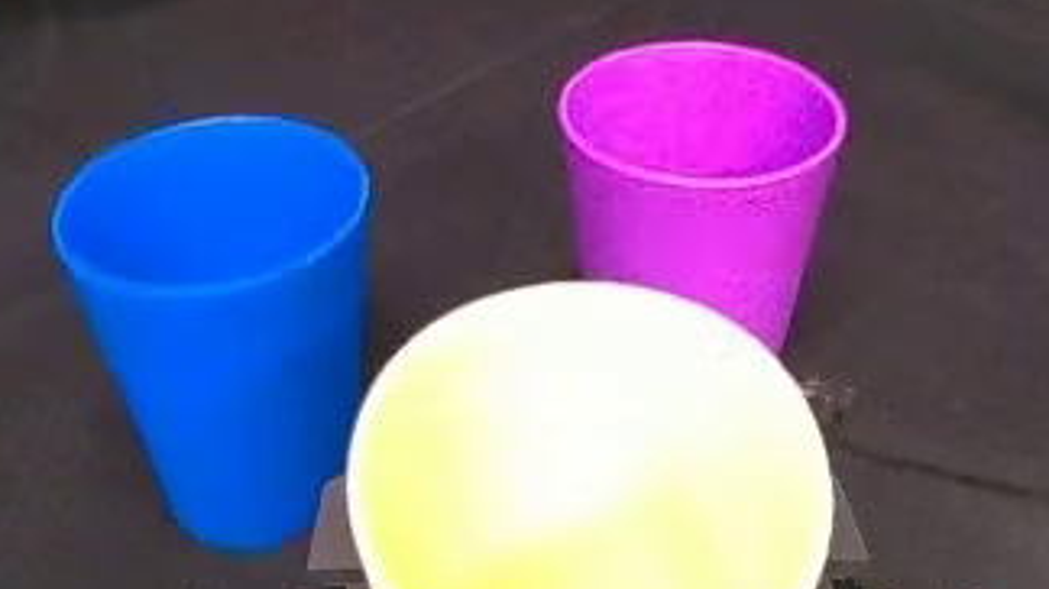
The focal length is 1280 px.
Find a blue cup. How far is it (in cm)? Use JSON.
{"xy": [212, 234], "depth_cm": 29.7}
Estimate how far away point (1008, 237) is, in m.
0.38
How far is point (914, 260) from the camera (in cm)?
37.0
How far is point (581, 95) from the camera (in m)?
0.30
